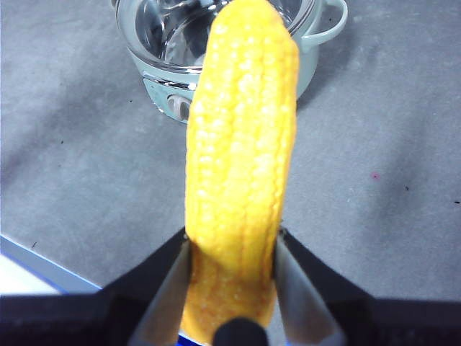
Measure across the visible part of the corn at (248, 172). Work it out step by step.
True size ≈ 3.5 cm
Endpoints: (186, 169), (286, 174)
Apparent size = √((286 - 186)² + (174 - 169)²) = 100 px
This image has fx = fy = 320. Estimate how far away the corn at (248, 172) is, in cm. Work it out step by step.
Depth = focal length · true size / apparent size = 320 · 3.5 / 100 = 11.2 cm
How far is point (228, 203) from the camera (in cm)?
11.0
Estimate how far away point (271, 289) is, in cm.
8.5
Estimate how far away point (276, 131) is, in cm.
10.7
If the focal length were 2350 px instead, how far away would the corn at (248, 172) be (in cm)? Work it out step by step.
Depth = focal length · true size / apparent size = 2350 · 3.5 / 100 = 82.2 cm
